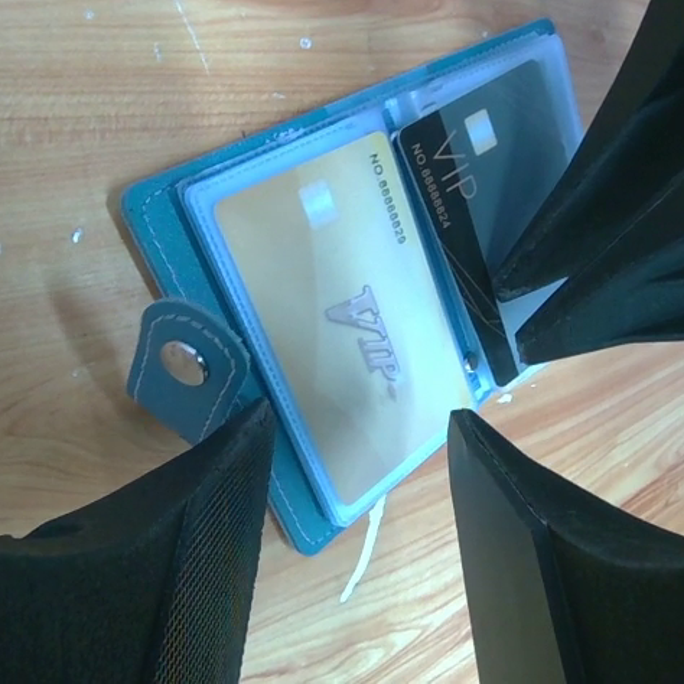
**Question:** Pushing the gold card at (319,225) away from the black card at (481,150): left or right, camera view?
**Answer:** left

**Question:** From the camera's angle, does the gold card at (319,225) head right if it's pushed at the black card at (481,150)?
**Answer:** yes

